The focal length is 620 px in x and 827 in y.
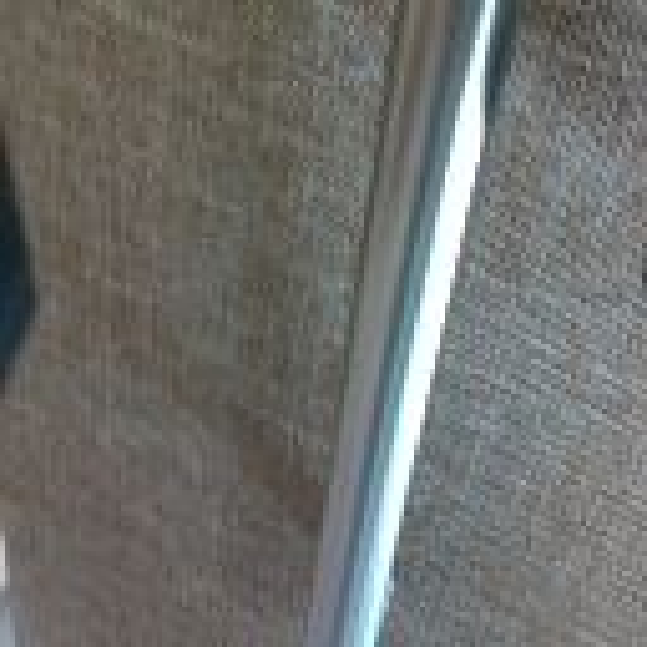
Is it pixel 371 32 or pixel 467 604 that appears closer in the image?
pixel 371 32

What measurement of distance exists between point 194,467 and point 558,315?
3.19 inches

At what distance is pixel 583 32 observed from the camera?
0.081 metres

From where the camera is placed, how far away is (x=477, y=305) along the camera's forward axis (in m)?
0.100

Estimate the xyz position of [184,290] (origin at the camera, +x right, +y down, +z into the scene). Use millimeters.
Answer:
(-27, -4, 120)

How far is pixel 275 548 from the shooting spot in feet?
0.459

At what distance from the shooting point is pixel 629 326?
93mm

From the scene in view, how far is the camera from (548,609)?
0.119 meters

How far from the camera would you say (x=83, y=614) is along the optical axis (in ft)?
0.580

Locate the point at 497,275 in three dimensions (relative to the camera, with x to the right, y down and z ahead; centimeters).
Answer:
(2.7, -0.5, 9.7)

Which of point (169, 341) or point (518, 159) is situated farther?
point (169, 341)

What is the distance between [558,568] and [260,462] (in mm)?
60

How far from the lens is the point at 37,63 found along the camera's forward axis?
11.1 centimetres

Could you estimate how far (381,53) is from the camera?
0.296ft

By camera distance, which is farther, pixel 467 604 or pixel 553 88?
pixel 467 604

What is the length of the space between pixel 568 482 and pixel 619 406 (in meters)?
0.014

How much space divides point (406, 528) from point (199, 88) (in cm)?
7.3

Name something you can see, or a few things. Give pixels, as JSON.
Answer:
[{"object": "metal strip", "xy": [406, 305]}]
